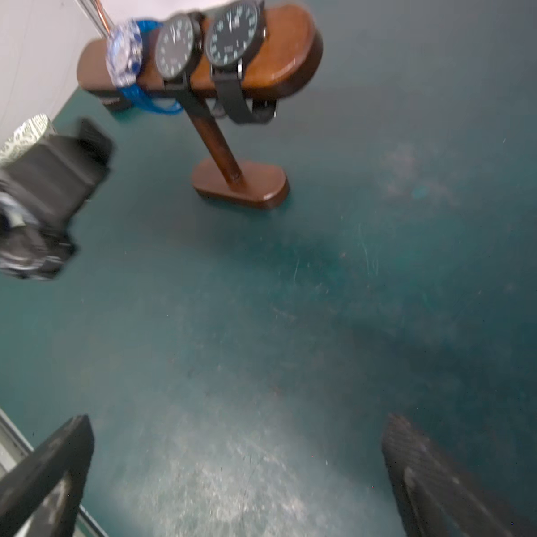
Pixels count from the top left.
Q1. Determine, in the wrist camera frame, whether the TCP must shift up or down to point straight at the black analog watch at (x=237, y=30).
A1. up

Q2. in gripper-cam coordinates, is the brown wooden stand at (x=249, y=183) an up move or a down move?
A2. up

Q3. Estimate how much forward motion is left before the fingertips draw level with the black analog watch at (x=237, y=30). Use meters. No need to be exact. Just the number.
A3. 0.15

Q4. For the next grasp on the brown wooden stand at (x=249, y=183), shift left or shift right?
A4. right

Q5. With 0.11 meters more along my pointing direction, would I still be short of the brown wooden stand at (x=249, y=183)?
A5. Yes

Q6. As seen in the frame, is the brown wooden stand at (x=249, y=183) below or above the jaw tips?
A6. Above

